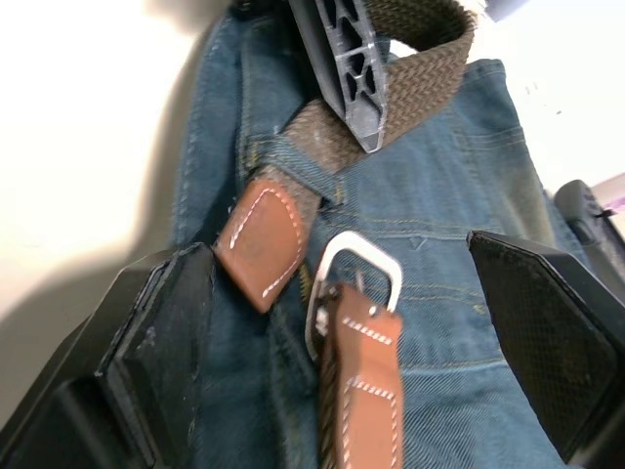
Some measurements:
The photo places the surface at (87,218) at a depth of 10.0 cm.
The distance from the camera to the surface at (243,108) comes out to 13.8 cm.
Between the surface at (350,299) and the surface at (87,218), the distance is 7.5 cm.
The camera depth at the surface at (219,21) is 16.0 cm.
